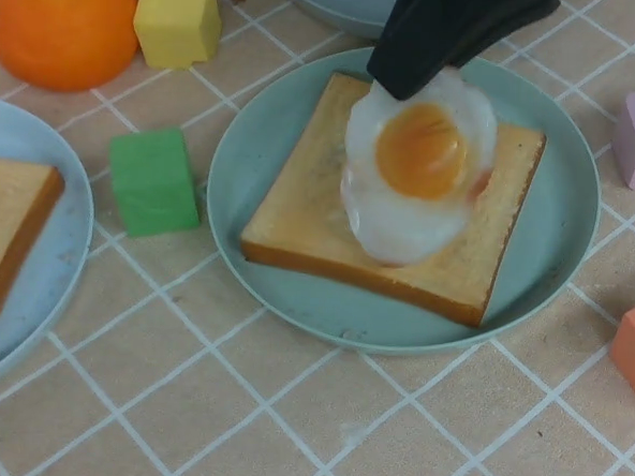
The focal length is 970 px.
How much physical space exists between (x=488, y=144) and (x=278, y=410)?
0.146m

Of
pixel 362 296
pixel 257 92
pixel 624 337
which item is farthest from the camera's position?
pixel 257 92

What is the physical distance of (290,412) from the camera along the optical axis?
1.361 ft

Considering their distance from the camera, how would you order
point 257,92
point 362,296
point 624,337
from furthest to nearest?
1. point 257,92
2. point 362,296
3. point 624,337

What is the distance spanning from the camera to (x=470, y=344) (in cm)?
41.5

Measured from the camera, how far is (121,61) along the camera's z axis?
20.91 inches

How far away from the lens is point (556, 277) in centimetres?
43.8

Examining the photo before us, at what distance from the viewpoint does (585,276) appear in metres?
0.446

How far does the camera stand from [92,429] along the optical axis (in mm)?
417

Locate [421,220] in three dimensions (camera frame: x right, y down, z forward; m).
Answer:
(0.045, -0.008, 0.417)

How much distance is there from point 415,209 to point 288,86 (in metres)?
0.130

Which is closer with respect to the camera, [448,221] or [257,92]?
[448,221]

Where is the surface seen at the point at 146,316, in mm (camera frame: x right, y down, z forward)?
(-78, 36, 449)

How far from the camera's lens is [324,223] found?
1.479 feet

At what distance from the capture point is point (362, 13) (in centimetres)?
55.7

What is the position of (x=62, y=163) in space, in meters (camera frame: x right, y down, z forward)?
(-0.124, -0.036, 0.487)

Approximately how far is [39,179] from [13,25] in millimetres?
86

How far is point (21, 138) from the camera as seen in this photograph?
500 mm

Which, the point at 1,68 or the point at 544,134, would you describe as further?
the point at 1,68

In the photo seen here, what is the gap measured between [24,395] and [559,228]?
0.838 feet

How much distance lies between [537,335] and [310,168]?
0.135 m

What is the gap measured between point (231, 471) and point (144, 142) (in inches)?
6.40

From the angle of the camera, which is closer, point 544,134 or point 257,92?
point 544,134
